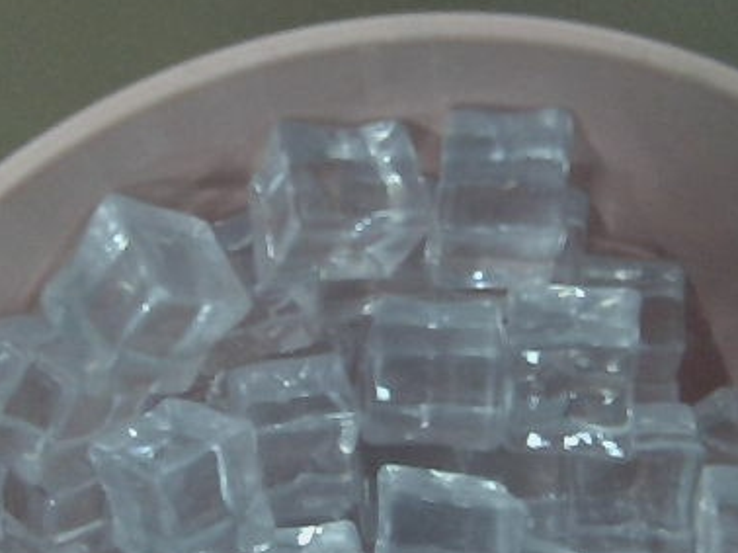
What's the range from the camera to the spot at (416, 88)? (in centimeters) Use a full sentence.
The spot at (416, 88) appears at a camera distance of 13.7 centimetres.
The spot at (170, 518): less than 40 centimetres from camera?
Yes.
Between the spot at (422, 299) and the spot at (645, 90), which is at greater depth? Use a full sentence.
Comparing the spot at (422, 299) with the spot at (645, 90), the object at greater depth is the spot at (422, 299).
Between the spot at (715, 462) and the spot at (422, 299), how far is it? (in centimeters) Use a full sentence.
Going straight from the spot at (422, 299) to the spot at (715, 462) covers 6.3 centimetres.
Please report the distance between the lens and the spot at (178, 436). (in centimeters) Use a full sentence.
The spot at (178, 436) sits 15.1 centimetres from the camera.
